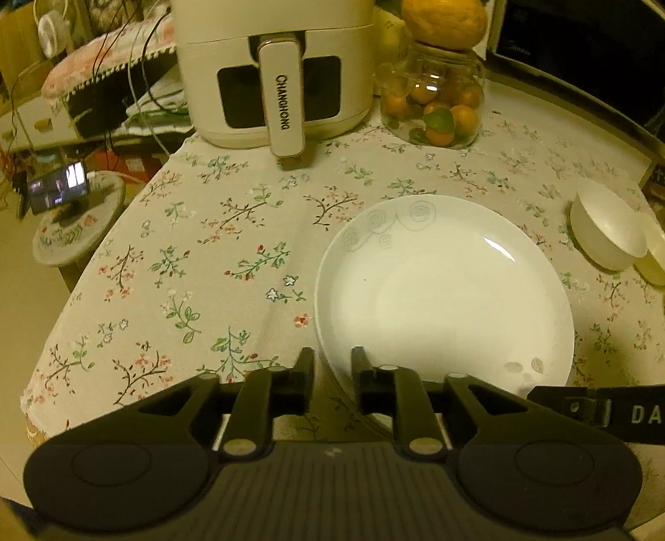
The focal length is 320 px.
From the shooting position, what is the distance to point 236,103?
0.967ft

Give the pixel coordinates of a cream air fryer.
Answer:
(275, 65)

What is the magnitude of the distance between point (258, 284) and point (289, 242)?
0.155 ft

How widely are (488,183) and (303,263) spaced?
238mm

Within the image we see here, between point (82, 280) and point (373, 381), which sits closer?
point (373, 381)

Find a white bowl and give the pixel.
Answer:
(606, 235)

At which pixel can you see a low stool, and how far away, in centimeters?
(76, 243), 46.4 centimeters

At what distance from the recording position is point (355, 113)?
34.8cm

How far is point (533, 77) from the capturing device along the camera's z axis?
0.414 m

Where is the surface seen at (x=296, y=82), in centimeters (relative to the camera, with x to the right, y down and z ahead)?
(-3.1, -16.2, 23.6)

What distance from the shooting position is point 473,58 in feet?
0.939

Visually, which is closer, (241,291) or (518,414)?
(518,414)

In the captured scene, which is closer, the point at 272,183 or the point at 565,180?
the point at 272,183

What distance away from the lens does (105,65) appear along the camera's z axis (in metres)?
0.491

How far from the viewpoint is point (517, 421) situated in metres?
0.061

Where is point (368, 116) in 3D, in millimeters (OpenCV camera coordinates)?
(50, -214, 400)

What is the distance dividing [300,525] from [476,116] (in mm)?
439

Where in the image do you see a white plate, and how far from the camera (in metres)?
[441,299], 0.202 metres

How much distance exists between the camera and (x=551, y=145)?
0.417 m

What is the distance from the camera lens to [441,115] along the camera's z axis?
331 mm

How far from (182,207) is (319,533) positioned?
0.316m

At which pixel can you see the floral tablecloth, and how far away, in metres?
(199,265), 0.250 metres
